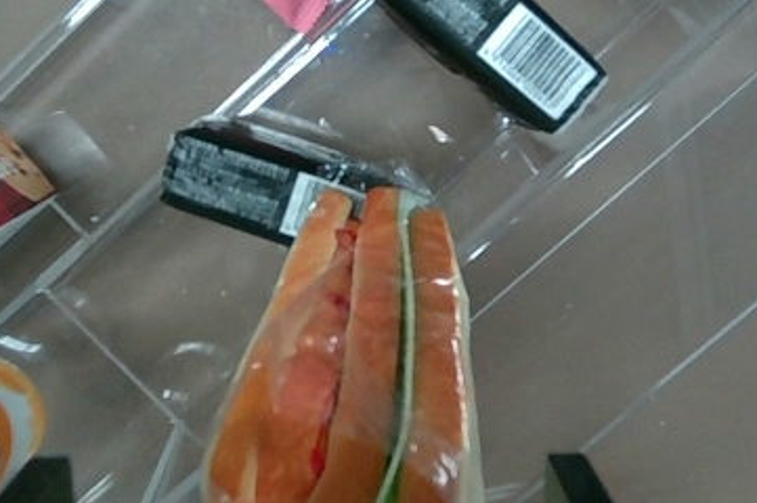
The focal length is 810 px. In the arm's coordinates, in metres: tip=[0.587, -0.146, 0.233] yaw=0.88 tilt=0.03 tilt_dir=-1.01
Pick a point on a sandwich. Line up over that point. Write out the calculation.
Sandwich: at (353, 416)
Where the gripper would land: (317, 463)
Gap right in the picture ≈ 0.007 m
Gap up in the picture ≈ 0.006 m
Picture right, in the arm's axes = (cos(yaw), sin(yaw)) = (cos(0.88), sin(0.88)) = (0.637, 0.771)
Picture up, in the arm's axes = (-sin(yaw), cos(yaw)) = (-0.771, 0.637)
Move = gap right * picture right + gap up * picture up = 0.007 * (0.637, 0.771) + 0.006 * (-0.771, 0.637) = (0.000, 0.009) m
Goal = tip + move = (0.587, -0.146) + (0.000, 0.009) = (0.587, -0.137) m
Distance to move = sqrt(0.000^2 + 0.009^2) = 0.009 m
Lined up before moving (within 0.02 m)? 0.009 < 0.02, so yes
